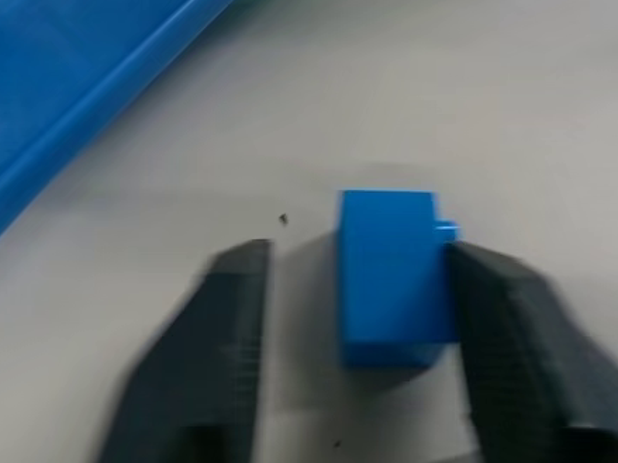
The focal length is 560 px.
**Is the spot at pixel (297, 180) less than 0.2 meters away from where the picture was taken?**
Yes.

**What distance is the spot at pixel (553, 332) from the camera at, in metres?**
0.073 meters.

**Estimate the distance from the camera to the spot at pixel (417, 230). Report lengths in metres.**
0.107 meters.

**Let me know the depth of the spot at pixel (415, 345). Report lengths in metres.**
0.098 meters.

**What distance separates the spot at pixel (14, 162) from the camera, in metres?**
0.098 meters.

